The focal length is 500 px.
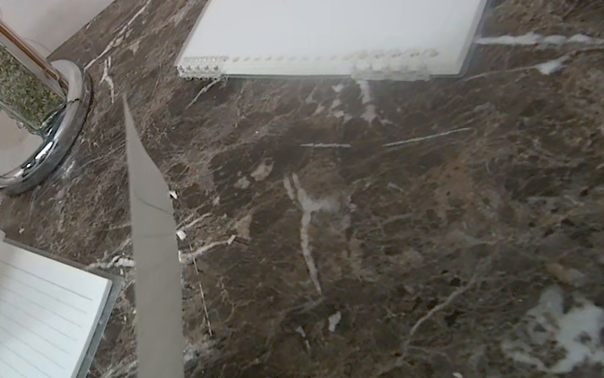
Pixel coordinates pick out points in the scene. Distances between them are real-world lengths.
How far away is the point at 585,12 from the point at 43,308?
356 mm

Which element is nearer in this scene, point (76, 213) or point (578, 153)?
point (578, 153)

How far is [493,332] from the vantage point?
8.95 inches

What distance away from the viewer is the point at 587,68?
0.860 ft

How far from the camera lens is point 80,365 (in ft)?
0.984

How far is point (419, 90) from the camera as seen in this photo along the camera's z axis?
29.3 cm

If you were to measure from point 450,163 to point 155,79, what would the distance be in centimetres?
24.6

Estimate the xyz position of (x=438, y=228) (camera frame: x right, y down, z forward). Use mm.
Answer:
(55, 16, 254)

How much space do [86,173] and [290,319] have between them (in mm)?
227

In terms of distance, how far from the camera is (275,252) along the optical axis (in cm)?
28.1

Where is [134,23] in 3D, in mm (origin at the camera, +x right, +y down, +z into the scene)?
(-167, -157, 471)

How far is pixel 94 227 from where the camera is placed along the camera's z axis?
35.6cm

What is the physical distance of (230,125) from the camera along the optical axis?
1.123 ft

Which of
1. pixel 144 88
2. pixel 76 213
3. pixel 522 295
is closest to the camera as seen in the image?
pixel 522 295

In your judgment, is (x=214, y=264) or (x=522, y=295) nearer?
(x=522, y=295)

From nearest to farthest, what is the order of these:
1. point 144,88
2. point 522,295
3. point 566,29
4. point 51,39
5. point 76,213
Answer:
point 522,295, point 566,29, point 76,213, point 144,88, point 51,39

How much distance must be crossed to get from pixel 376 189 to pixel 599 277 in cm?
9.0

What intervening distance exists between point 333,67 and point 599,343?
0.578 feet

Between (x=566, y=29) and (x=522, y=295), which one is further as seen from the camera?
(x=566, y=29)

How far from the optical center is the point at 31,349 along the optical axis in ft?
1.060

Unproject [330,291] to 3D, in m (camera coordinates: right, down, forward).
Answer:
(0.010, 0.046, 0.260)

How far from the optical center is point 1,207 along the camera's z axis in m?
0.430

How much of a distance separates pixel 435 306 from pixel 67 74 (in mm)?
379
